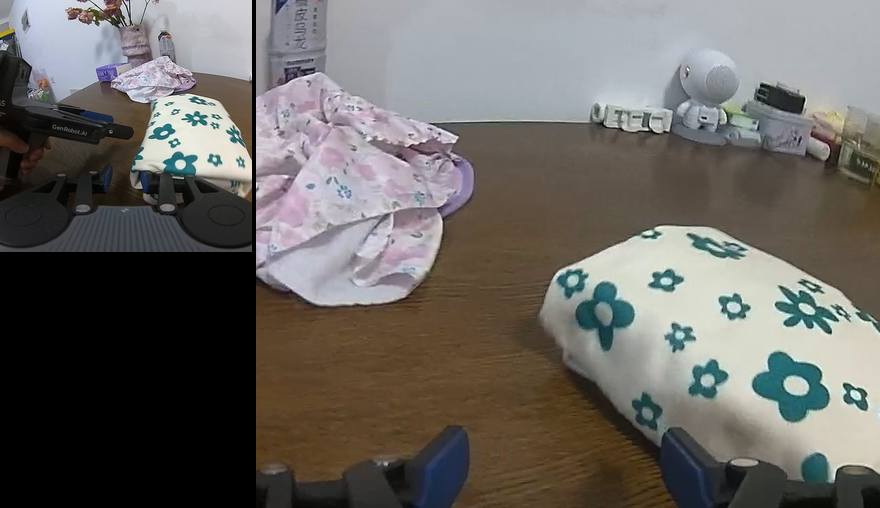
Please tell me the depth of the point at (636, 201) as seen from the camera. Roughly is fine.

45 centimetres

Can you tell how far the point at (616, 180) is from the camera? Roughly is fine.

49 centimetres

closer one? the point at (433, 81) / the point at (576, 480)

The point at (576, 480)

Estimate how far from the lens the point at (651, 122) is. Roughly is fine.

68 centimetres

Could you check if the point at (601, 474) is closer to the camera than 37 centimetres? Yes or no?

Yes

